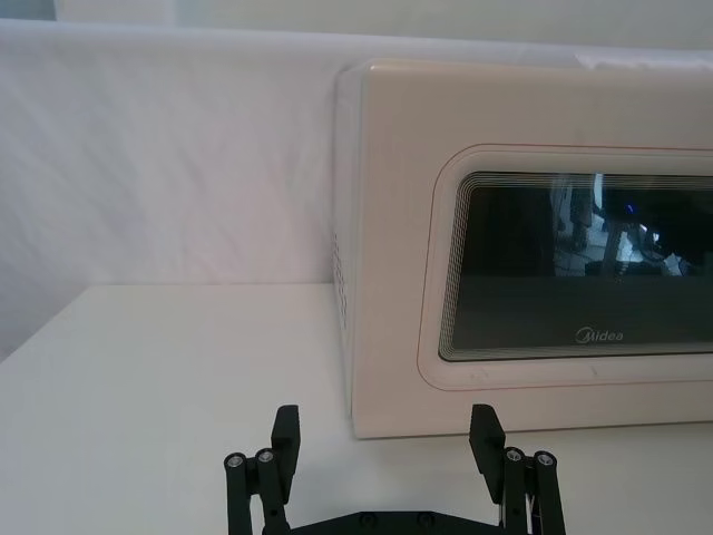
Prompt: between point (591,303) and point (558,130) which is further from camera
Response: point (591,303)

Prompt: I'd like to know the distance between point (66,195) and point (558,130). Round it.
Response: 52 cm

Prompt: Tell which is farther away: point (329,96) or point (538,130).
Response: point (329,96)

